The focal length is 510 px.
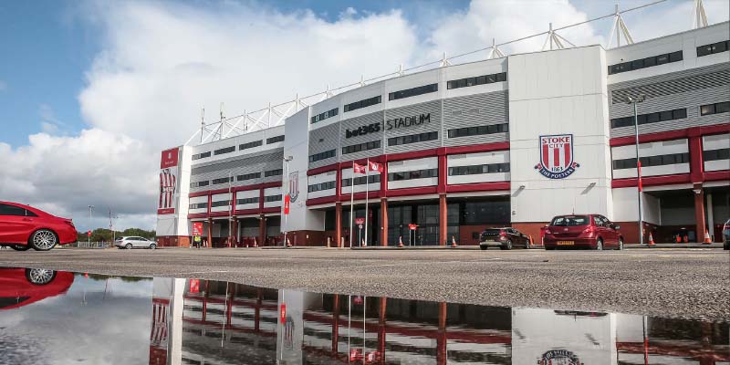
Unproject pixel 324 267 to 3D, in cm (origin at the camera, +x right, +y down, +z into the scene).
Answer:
(-63, 132, 793)

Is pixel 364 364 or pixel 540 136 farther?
pixel 540 136

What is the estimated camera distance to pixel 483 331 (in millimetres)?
2098

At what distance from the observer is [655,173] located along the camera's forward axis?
1670 inches

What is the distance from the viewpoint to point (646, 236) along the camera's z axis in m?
44.0

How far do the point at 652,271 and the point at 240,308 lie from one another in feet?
19.6

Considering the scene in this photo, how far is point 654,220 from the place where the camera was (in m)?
45.9

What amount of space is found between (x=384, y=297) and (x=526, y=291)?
4.46ft

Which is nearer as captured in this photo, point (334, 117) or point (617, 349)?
point (617, 349)

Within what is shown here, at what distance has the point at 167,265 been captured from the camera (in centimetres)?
811

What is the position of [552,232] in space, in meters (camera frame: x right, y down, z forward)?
(7.73, 2.05, 21.16)

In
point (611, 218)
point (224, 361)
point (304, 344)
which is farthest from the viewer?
point (611, 218)

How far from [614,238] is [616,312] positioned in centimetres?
2275

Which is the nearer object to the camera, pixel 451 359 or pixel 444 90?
pixel 451 359

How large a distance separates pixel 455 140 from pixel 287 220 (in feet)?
89.0

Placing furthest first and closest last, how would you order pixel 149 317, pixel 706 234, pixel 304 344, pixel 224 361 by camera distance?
pixel 706 234
pixel 149 317
pixel 304 344
pixel 224 361

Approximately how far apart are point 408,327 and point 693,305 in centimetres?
214

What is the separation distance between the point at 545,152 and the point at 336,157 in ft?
77.7

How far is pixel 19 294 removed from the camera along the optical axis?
3254mm

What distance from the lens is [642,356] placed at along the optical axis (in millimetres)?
1585

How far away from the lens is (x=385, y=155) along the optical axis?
177 ft

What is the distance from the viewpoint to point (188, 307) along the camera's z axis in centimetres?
278

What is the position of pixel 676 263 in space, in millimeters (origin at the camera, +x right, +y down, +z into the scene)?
(5410, 1402, 8914)
